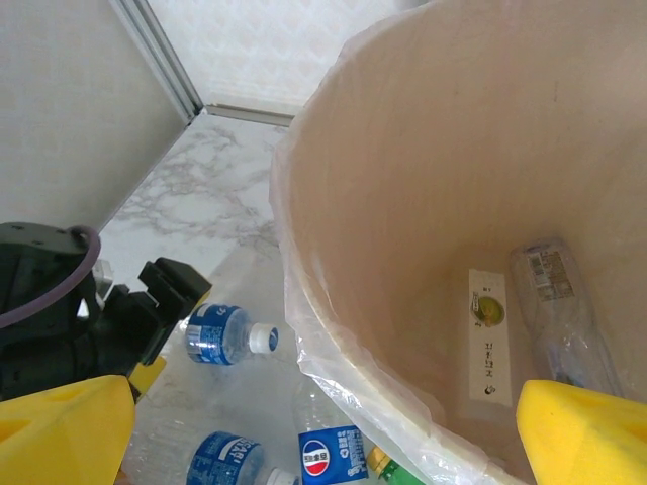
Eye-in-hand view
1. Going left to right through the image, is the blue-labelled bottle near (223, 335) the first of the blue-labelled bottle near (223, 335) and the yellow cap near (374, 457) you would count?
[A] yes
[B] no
A
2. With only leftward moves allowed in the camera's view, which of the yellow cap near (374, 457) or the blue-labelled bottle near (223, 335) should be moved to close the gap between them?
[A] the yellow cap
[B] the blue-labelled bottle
A
